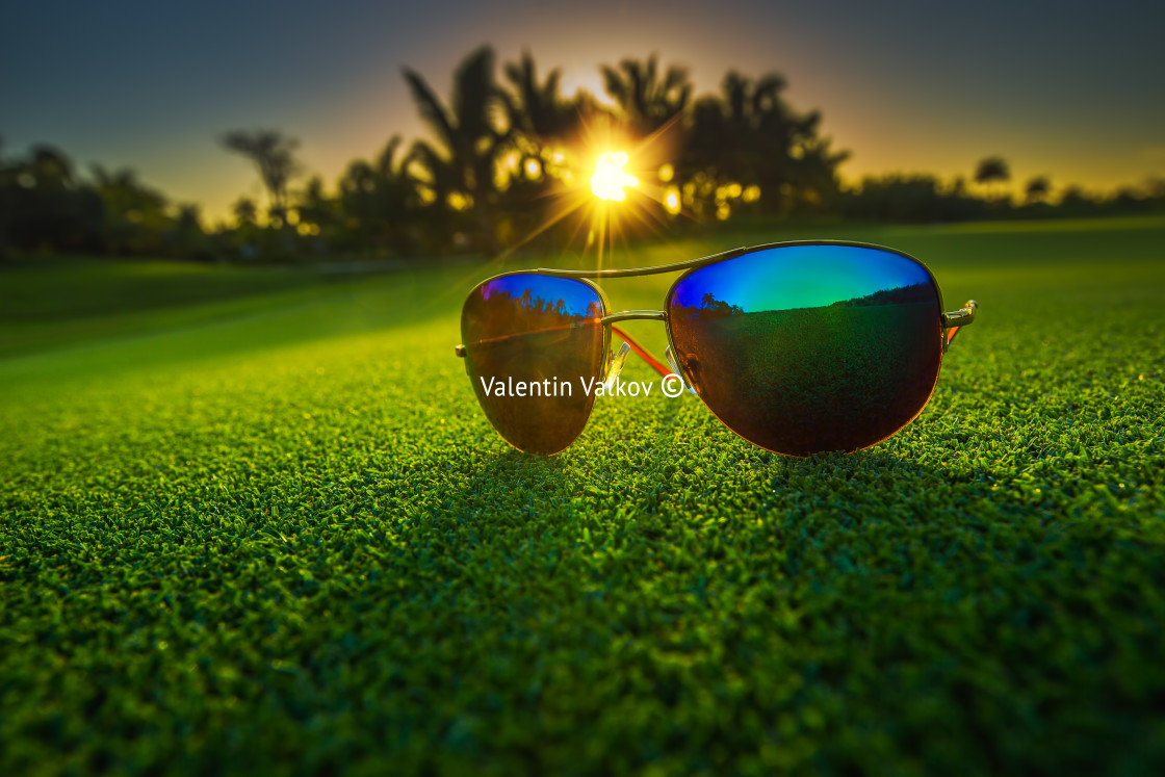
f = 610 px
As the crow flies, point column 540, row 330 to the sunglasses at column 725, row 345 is 0.049 m.
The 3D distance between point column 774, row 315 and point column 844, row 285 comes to 0.018 m.
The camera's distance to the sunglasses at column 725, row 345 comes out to 0.151 m.
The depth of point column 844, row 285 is 0.146 m.
